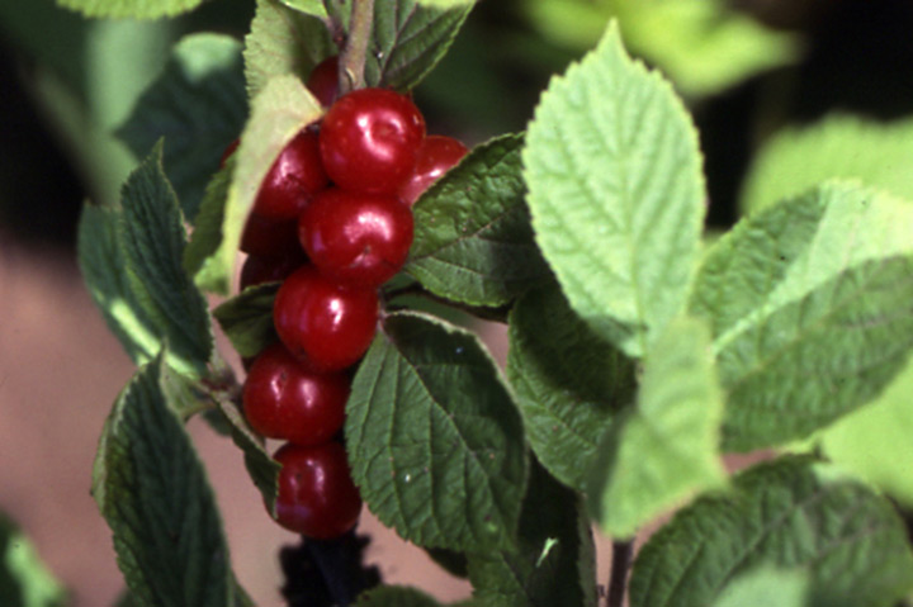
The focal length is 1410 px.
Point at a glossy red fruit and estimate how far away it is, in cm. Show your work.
Position in the image: (356, 236)
Edge pixels: (298, 223), (408, 246)
Span in pixels = sqrt((408 - 298)**2 + (246 - 223)**2) = 112 px
Actual span ~ 1.3 cm
Depth = focal length * actual span / span in pixels = 1410 * 1.3 / 112 = 16.4 cm
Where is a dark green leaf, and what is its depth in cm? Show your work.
Position in the image: (436, 437)
Edge pixels: (396, 313), (472, 549)
Span in pixels = sqrt((472 - 396)**2 + (549 - 313)**2) = 248 px
Actual span ~ 2.9 cm
Depth = focal length * actual span / span in pixels = 1410 * 2.9 / 248 = 16.5 cm
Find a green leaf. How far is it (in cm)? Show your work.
Position in the image: (616, 194)
Edge pixels: (609, 29), (634, 354)
Span in pixels = sqrt((634 - 609)**2 + (354 - 29)**2) = 326 px
Actual span ~ 3.5 cm
Depth = focal length * actual span / span in pixels = 1410 * 3.5 / 326 = 15.1 cm
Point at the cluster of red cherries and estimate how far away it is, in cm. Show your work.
Position in the image: (329, 281)
Edge pixels: (291, 529), (363, 91)
Span in pixels = sqrt((363 - 291)**2 + (529 - 91)**2) = 444 px
Actual span ~ 5.3 cm
Depth = focal length * actual span / span in pixels = 1410 * 5.3 / 444 = 16.8 cm
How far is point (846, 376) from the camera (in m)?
0.15
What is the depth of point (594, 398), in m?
0.16
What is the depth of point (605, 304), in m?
0.15
